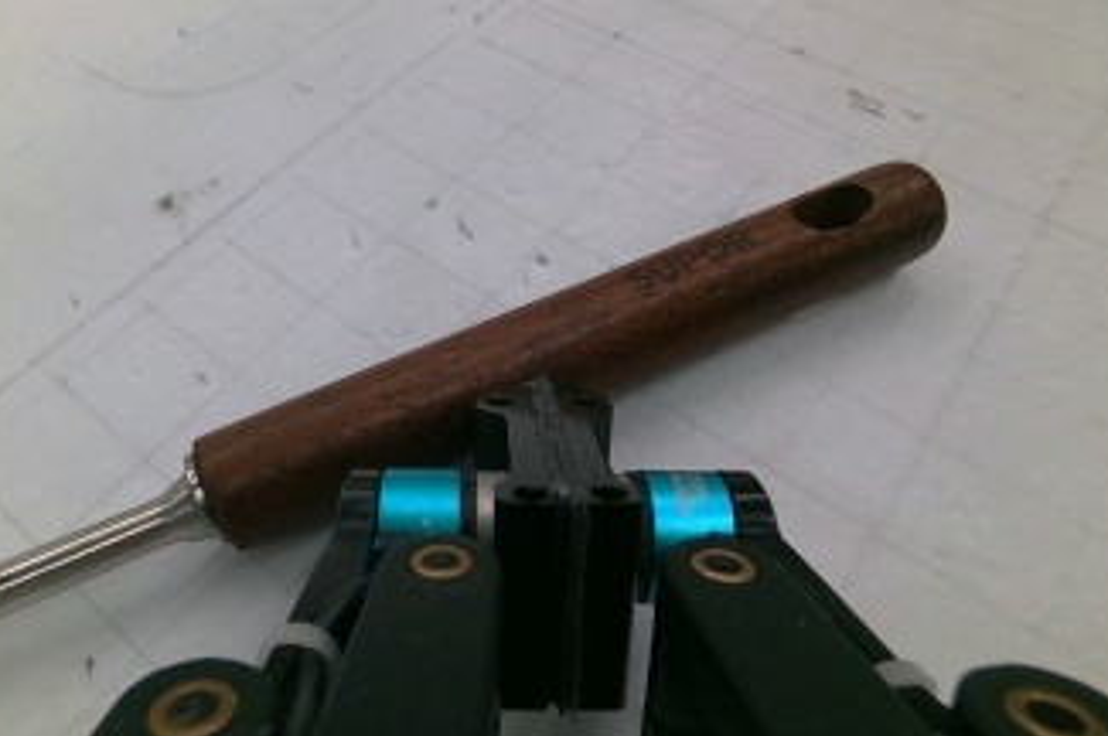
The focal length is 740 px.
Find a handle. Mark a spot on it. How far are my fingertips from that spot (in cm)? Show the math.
Where the fingertips would meet: pixel (526, 457), depth ≈ 11.4 cm
Handle: pixel (663, 311), depth ≈ 11.6 cm
Ahead = object depth - fingertip depth = 11.6 - 11.4 = 0.2 cm
Right of the fingertips ≈ 2.2 cm
Down from the fingertips ≈ -2.3 cm
Total distance = √(ahead² + right² + down²) = √(0.2² + 2.2² + (-2.3)²) = 3.2 cm
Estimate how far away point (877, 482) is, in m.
0.11
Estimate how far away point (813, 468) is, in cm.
11.5
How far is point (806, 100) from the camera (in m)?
0.16
